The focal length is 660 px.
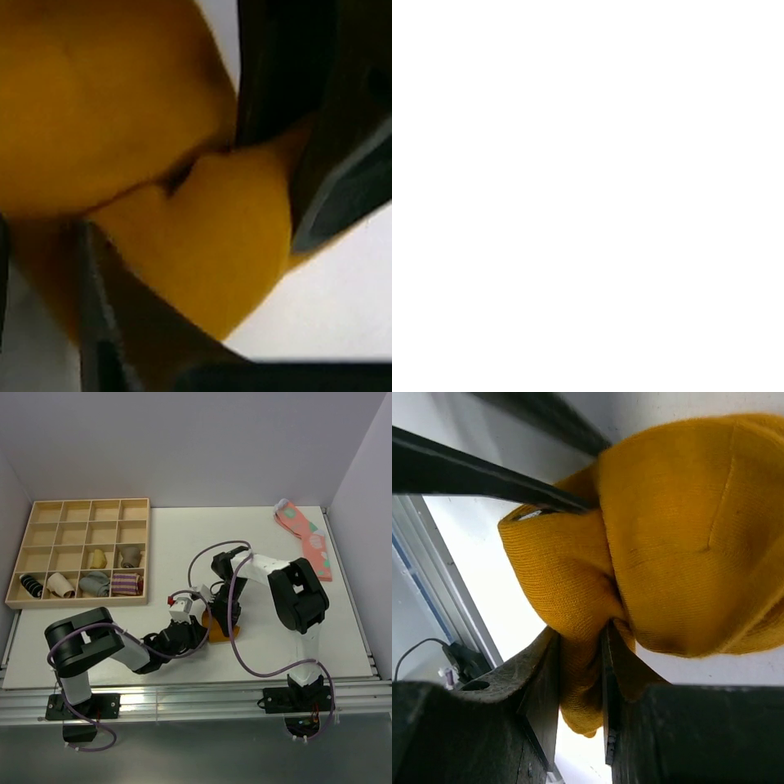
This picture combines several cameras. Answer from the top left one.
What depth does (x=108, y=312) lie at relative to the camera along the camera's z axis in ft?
0.302

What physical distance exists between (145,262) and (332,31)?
2.56 inches

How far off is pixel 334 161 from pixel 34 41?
0.239 ft

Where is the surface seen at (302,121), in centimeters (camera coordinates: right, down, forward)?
(2.6, -1.9, 17.0)

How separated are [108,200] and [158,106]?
2.9 centimetres

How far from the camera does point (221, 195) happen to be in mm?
155

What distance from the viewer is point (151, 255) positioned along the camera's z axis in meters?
0.150

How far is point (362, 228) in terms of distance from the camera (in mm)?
249

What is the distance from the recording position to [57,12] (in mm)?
154

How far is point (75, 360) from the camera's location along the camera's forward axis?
0.161 metres

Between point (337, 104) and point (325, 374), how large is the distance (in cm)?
9.5

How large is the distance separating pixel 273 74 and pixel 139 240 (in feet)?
0.158

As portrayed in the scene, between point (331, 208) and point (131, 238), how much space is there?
46 millimetres

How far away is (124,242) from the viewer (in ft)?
0.497

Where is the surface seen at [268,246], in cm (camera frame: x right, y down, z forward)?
(1.6, 1.1, 15.5)

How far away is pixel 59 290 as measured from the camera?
6.02 inches

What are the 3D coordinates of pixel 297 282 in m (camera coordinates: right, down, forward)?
(0.031, 0.027, 0.221)

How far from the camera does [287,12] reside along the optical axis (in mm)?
138
